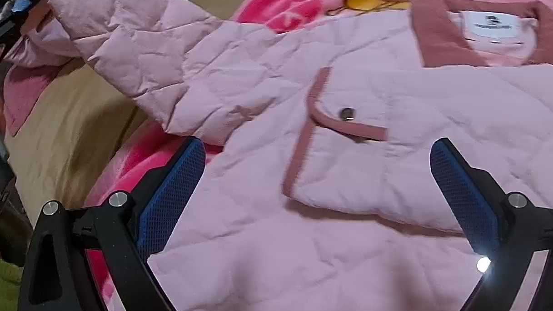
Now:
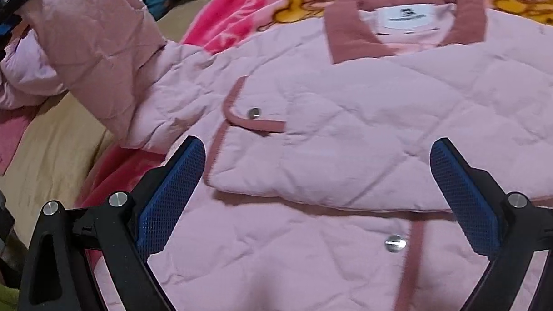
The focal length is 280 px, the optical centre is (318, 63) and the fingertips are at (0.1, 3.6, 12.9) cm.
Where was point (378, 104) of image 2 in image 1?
[486, 119]
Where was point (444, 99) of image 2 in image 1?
[544, 121]
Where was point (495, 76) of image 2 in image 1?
out of view
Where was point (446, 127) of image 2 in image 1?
[546, 150]
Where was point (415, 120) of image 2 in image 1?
[520, 140]
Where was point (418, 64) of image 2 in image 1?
[518, 80]
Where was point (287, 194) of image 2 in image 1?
[390, 214]
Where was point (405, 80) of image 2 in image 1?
[509, 96]
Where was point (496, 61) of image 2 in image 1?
out of view
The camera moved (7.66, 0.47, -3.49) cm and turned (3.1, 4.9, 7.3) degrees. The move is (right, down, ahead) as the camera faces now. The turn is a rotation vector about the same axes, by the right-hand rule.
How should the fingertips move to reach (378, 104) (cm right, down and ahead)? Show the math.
In image 1: (486, 119)
Lens distortion: too large to triangulate
Estimated depth ≈ 24.4 cm
Right of the camera ≈ 5.4 cm
Down from the camera ≈ 3.7 cm
From the fingertips = (right, down, depth) - fingertips = (5.4, 3.7, 24.4) - (0.1, 3.6, 12.9) = (5.3, 0.1, 11.5) cm
Would closing now pinch that exact spot? no
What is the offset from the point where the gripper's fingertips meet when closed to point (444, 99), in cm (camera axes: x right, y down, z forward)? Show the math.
In image 1: (544, 121)
Lens distortion: too large to triangulate
Estimated depth ≈ 22.9 cm
Right of the camera ≈ 11.3 cm
Down from the camera ≈ 3.2 cm
From the fingertips = (right, down, depth) - fingertips = (11.3, 3.2, 22.9) - (0.1, 3.6, 12.9) = (11.2, -0.4, 10.0) cm
Would closing now pinch that exact spot? no
